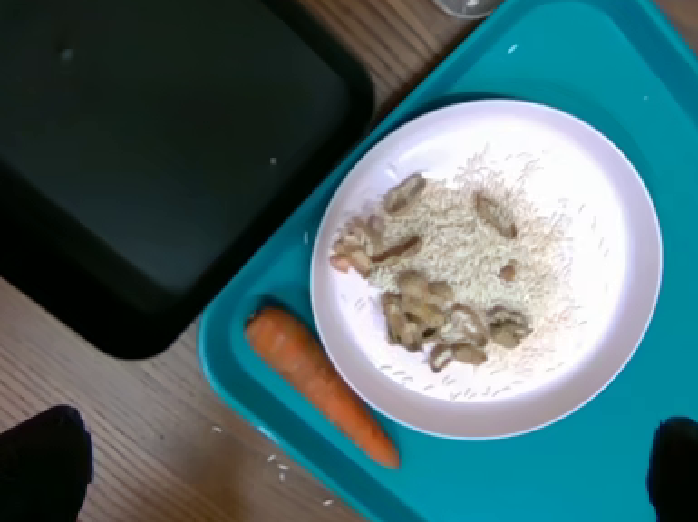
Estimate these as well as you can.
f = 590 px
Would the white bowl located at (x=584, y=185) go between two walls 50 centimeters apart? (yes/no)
Yes
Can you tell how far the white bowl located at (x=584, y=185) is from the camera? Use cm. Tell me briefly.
Close to 31.5 centimeters.
